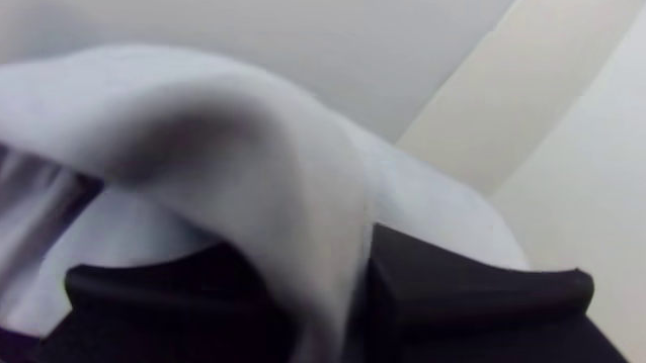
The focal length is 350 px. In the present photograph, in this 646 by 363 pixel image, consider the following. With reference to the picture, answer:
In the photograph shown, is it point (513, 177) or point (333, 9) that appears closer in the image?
point (333, 9)

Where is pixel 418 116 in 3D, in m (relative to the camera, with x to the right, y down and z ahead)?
(0.167, -0.111, 0.584)

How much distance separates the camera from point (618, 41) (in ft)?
2.974

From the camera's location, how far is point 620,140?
94.9cm

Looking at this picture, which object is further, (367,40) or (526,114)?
(526,114)

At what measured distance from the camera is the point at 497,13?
47.6cm

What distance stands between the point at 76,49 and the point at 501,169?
4.054 feet

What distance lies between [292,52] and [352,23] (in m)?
0.080

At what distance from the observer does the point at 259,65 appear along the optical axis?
0.352m

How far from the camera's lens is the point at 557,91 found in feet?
2.892

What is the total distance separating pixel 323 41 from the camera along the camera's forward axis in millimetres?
369

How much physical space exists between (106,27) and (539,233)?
1.437 meters

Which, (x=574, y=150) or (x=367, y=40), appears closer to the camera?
(x=367, y=40)

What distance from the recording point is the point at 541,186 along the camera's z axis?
1.176 meters

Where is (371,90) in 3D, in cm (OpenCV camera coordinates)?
(6.8, -12.7, 47.4)

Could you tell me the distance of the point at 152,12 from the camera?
24.9 cm

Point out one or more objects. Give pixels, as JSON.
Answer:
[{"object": "white t-shirt", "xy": [150, 119]}]

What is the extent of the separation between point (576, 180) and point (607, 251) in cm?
31.2
